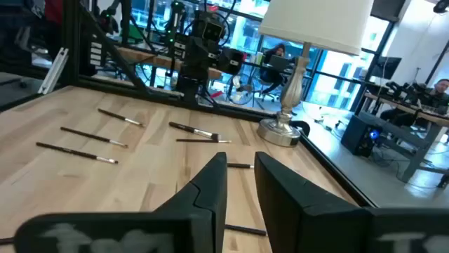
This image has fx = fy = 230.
[request] How far must the fingertips go to be at the thin dark stick seen at (253, 231), in centimeters?
[reply] 24.8 cm
[request] How far must the fingertips go to be at the dark handle seen at (85, 134), in centimeters?
[reply] 44.3 cm
